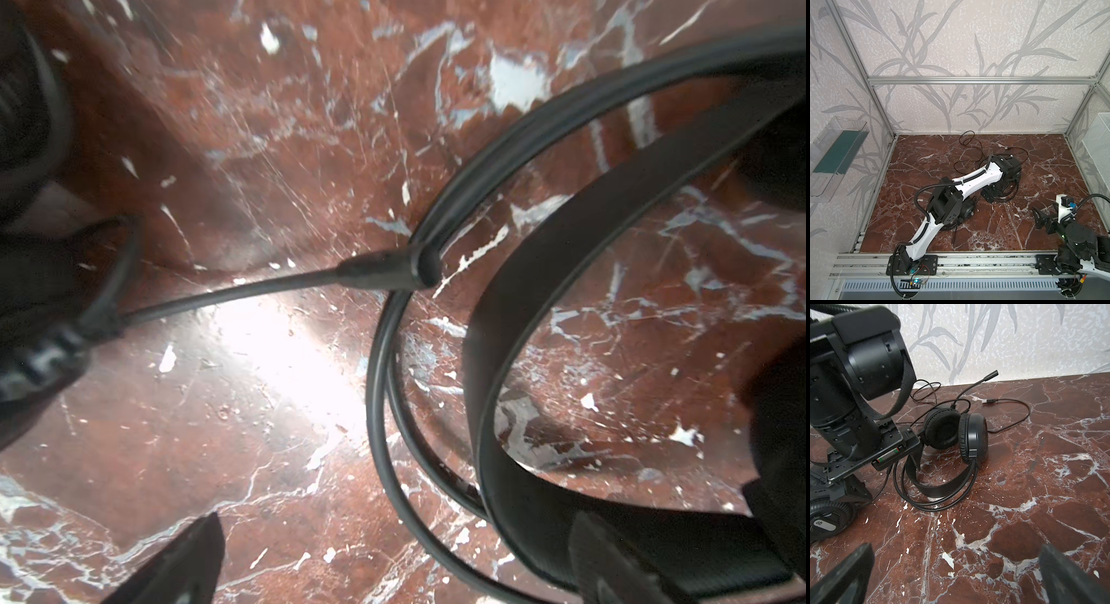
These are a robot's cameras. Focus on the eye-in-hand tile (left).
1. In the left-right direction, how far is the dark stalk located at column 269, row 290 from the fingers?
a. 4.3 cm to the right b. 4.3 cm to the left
b
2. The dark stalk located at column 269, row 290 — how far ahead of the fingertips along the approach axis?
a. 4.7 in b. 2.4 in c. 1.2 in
b
